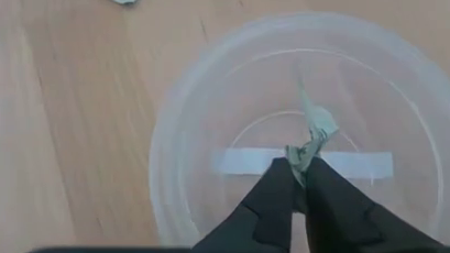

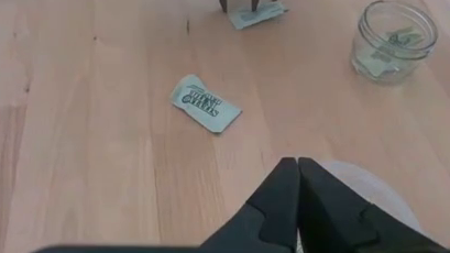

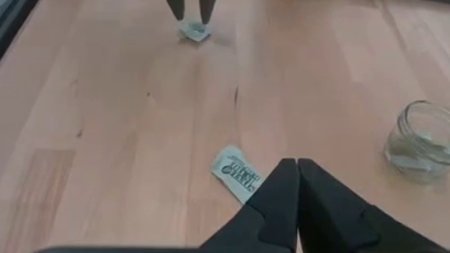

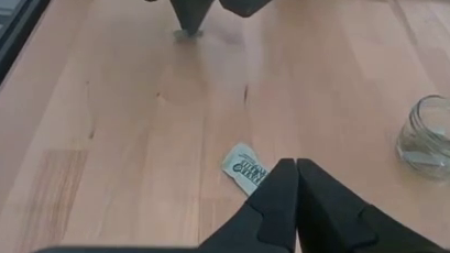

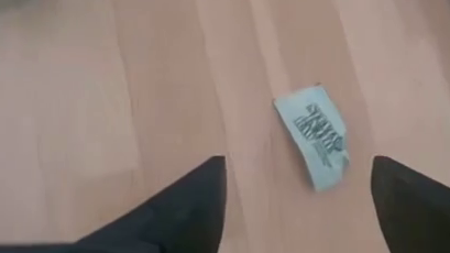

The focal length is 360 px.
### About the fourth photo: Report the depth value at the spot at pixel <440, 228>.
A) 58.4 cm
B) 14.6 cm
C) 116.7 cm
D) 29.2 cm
D

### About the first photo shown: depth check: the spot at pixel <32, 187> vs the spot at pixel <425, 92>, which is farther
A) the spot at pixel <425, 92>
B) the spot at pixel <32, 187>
B

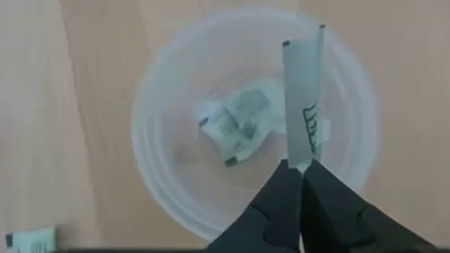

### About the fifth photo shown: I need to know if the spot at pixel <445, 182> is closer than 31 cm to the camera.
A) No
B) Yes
B

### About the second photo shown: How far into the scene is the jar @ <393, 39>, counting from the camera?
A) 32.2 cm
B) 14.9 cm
A

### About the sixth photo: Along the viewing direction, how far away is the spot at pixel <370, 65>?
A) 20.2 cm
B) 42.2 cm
A

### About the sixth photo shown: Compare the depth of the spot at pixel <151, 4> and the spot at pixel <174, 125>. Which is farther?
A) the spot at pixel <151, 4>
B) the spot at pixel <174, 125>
A

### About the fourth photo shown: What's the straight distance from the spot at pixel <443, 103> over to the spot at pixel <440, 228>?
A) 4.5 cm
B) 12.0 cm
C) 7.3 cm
B

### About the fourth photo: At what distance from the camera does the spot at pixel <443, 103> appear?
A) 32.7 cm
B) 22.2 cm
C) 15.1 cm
A

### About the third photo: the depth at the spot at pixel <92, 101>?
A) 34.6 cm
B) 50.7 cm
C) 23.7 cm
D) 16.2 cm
A

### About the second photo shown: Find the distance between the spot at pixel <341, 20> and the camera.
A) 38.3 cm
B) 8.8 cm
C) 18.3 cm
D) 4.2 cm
A

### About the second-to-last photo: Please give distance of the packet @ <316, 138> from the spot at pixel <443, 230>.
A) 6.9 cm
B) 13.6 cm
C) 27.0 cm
B

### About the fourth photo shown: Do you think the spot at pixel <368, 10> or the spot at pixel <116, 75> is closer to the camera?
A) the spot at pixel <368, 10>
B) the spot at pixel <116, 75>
B

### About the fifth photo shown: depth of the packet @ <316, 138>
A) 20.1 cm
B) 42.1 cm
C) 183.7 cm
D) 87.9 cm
A

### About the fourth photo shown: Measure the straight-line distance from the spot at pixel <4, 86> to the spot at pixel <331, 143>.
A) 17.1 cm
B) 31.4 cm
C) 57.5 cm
B

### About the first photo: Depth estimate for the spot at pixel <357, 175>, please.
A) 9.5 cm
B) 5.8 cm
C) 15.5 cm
C

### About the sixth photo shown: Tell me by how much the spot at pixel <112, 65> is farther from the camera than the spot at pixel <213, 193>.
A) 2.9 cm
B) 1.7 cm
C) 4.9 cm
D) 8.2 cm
C

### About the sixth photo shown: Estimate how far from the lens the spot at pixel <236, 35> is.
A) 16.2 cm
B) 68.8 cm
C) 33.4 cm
A

